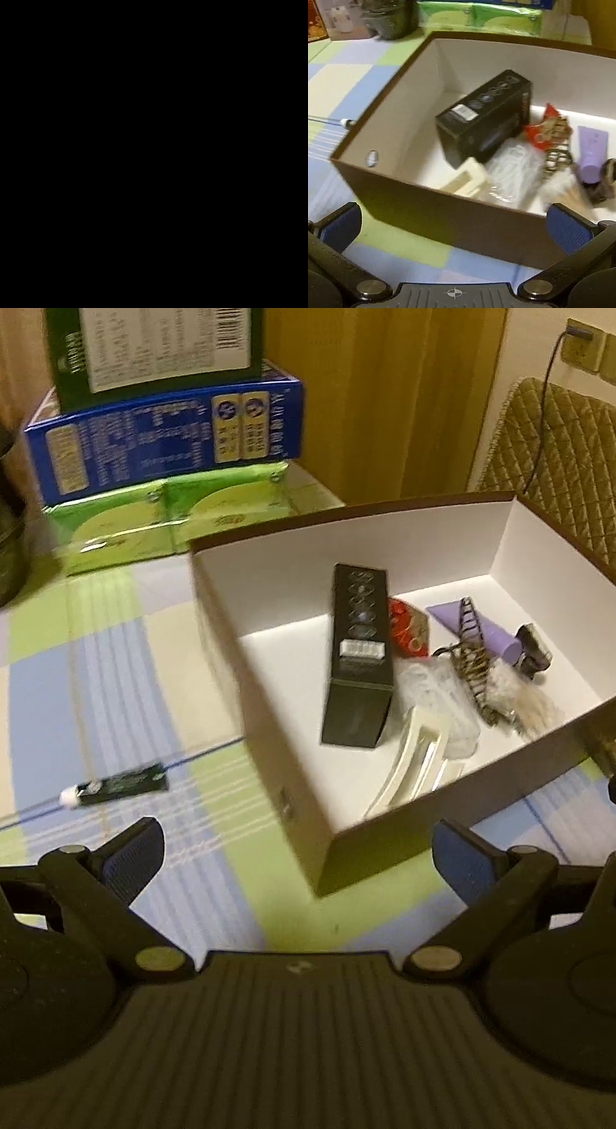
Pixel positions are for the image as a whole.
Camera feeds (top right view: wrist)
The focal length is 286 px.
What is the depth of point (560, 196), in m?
0.27
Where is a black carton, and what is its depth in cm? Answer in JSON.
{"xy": [485, 117], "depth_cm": 31.5}
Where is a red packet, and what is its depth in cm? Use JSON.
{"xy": [545, 125], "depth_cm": 35.7}
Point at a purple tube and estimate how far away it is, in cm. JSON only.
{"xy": [591, 151], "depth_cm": 30.9}
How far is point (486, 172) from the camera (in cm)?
33.1
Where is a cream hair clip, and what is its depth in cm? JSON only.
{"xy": [466, 178], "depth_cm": 30.2}
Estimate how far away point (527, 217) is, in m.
0.19
